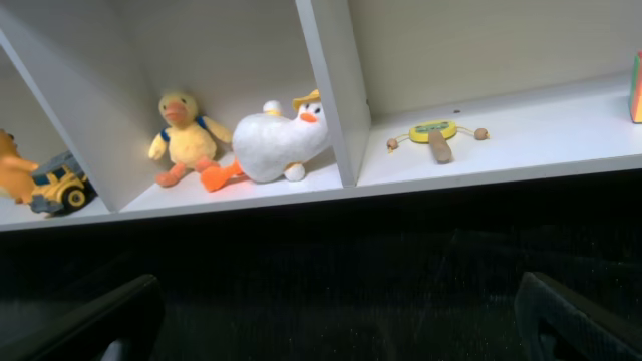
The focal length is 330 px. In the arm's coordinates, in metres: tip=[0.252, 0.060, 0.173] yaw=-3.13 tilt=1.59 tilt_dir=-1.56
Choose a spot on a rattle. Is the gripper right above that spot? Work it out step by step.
Rattle: at (431, 133)
Where the gripper would land: below the picture
Error right in the picture ≈ 0.102 m
Error up in the picture ≈ 0.278 m
Picture right, in the arm's axes = (cos(yaw), sin(yaw)) = (cos(-3.13), sin(-3.13)) = (-1.000, -0.012)
Picture up, in the arm's axes = (-sin(yaw), cos(yaw)) = (0.012, -1.000)
Move = error right * picture right + error up * picture up = 0.102 * (-1.000, -0.012) + 0.278 * (0.012, -1.000) = (-0.099, -0.279) m
Goal = tip + move = (0.252, 0.060) + (-0.099, -0.279) = (0.153, -0.219) m
Length of the move = sqrt((-0.099)^2 + (-0.279)^2) = 0.296 m
Lined up (within 0.02 m)? 0.296 >= 0.02, so no
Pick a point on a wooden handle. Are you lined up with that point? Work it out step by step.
Wooden handle: at (442, 151)
Where the gripper would land: below the picture
Error right in the picture ≈ 0.099 m
Error up in the picture ≈ 0.230 m
Picture right, in the arm's axes = (cos(yaw), sin(yaw)) = (cos(-3.13), sin(-3.13)) = (-1.000, -0.012)
Picture up, in the arm's axes = (-sin(yaw), cos(yaw)) = (0.012, -1.000)
Move = error right * picture right + error up * picture up = 0.099 * (-1.000, -0.012) + 0.230 * (0.012, -1.000) = (-0.096, -0.231) m
Goal = tip + move = (0.252, 0.060) + (-0.096, -0.231) = (0.156, -0.171) m
Length of the move = sqrt((-0.096)^2 + (-0.231)^2) = 0.250 m
Lined up (within 0.02 m)? 0.250 >= 0.02, so no
